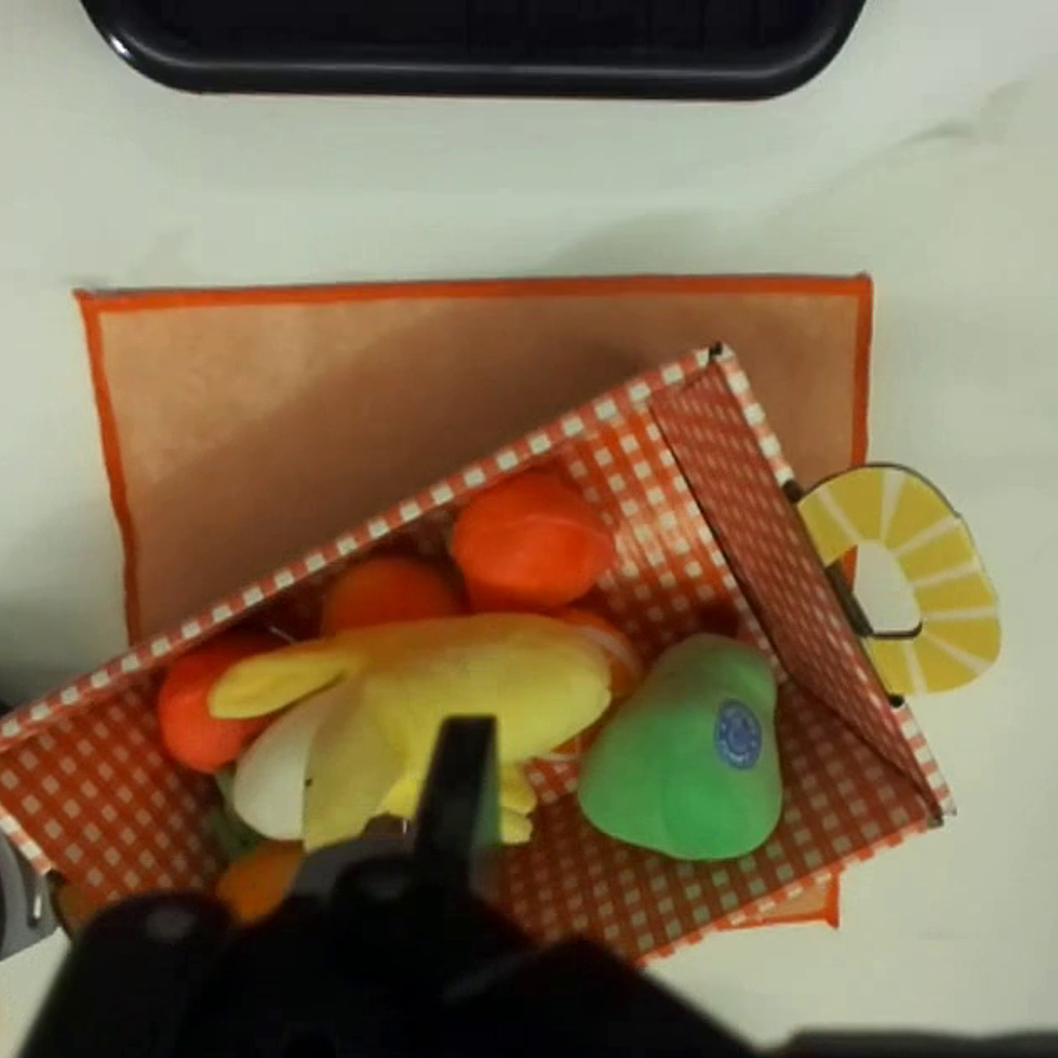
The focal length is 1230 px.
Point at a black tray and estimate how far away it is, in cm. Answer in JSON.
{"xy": [479, 74], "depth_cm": 38.5}
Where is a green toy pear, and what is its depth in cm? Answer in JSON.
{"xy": [686, 756], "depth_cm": 39.4}
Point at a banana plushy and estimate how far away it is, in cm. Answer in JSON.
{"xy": [509, 662], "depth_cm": 38.4}
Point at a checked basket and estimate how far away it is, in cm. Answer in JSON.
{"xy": [785, 571], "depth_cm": 40.3}
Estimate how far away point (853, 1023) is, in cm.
55.3
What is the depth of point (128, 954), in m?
0.104
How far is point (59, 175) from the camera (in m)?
0.411
